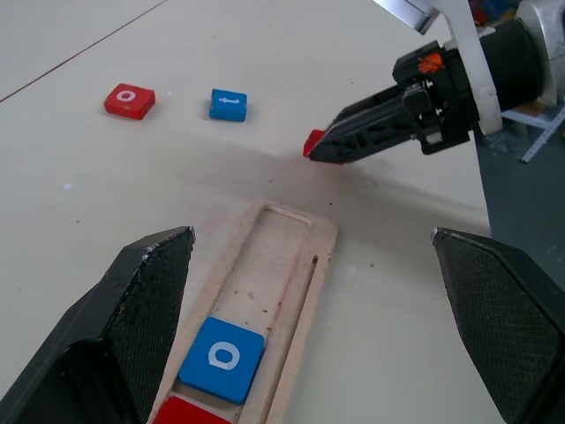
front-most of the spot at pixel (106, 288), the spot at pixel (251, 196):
The spot at pixel (106, 288).
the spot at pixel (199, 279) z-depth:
0.190 m.
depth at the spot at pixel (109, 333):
0.058 m.
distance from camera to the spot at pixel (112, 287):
0.065 m.
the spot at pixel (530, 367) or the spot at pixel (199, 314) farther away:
The spot at pixel (199, 314).
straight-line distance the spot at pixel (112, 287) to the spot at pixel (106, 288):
0.001 m.
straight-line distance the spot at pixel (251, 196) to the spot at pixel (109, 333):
0.182 m.
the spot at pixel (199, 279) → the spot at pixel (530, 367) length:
0.156 m.
